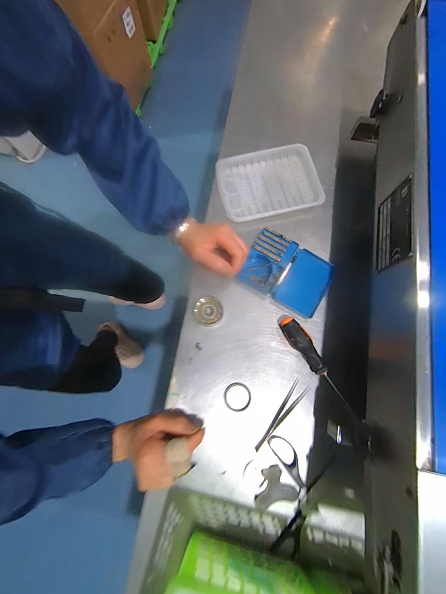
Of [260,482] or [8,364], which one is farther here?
[8,364]

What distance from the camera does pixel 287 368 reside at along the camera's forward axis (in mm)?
377

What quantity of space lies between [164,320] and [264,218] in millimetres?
778

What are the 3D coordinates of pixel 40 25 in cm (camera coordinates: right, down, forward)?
(-16.1, -23.9, 20.6)

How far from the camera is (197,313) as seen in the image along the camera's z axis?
0.38 metres

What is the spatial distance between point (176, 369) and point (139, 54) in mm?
1733

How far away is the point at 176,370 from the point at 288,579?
280 millimetres

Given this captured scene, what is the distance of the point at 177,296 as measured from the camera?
107.5 centimetres

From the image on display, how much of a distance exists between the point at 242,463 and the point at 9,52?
504mm

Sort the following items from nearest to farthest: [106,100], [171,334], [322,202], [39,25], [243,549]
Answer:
[39,25]
[106,100]
[243,549]
[322,202]
[171,334]

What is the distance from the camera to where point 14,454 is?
291 millimetres

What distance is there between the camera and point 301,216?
1.463 ft

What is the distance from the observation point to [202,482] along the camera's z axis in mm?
329

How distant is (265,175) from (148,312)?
82.3 cm

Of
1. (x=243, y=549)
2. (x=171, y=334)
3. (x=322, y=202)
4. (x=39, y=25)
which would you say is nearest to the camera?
(x=39, y=25)

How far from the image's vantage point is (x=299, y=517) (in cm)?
32.5

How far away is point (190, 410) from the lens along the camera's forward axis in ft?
1.16

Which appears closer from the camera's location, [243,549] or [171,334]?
[243,549]

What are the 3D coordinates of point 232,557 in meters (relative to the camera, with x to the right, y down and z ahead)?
(0.011, 0.316, 0.282)

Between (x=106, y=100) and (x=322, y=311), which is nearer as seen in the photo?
(x=106, y=100)

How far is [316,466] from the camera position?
34.7 centimetres

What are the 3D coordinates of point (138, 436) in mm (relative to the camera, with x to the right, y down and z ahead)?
(-114, 188, 314)

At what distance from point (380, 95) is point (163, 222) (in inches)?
16.33
